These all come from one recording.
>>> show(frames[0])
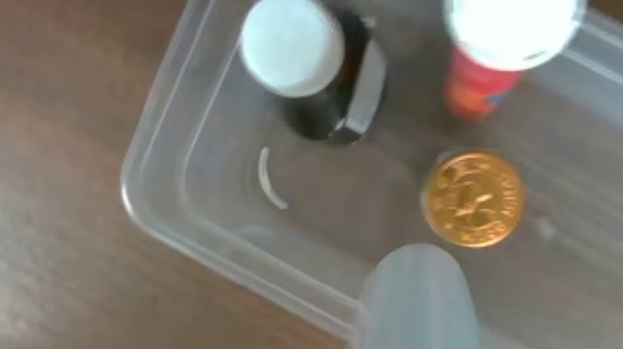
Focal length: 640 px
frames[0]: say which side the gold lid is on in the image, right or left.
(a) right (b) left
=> (a) right
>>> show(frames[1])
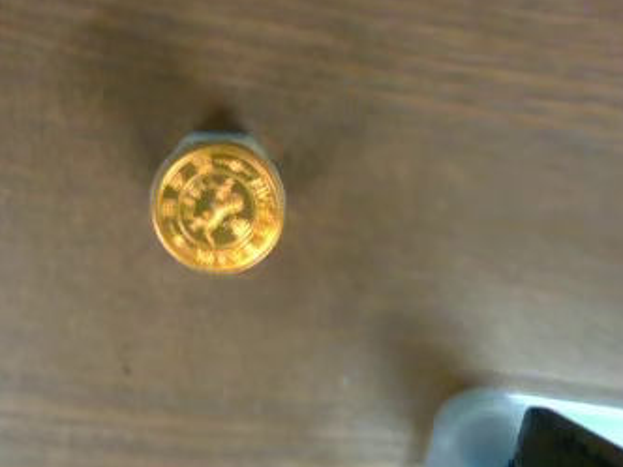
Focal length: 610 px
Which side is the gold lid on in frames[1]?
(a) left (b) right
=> (a) left
